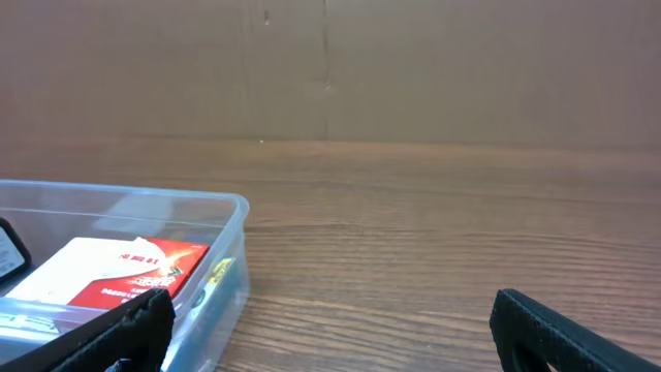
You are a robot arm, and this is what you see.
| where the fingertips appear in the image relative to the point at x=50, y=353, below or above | Above. |
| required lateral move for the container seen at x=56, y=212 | Left. |
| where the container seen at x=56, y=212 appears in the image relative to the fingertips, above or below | Above. |
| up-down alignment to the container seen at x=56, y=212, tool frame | Down: 0.100 m. |
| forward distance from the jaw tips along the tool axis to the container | 0.230 m. |
